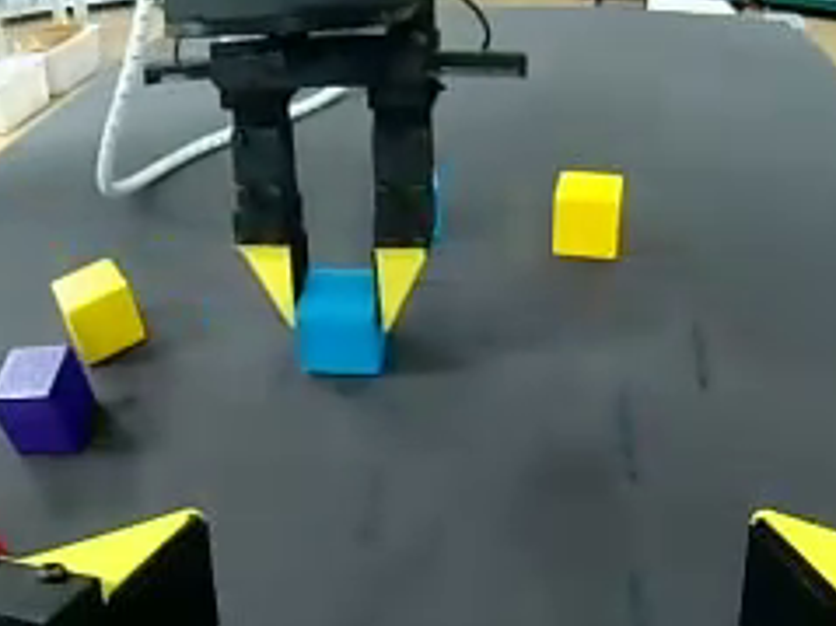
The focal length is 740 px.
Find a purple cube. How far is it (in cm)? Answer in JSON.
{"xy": [43, 396], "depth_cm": 22.5}
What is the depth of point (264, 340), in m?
0.298
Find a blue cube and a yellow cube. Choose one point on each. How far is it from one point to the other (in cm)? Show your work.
Blue cube: at (337, 316), depth ≈ 27.0 cm
Yellow cube: at (99, 306), depth ≈ 27.7 cm
Offset in the image plane ≈ 10.7 cm
Depth offset = 27.7 - 27.0 = 0.7 cm
Total distance = √(offset in the image plane² + depth offset²) = √(10.7² + 0.7²) = 10.7 cm
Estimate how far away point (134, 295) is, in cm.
32.7
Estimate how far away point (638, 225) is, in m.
0.372
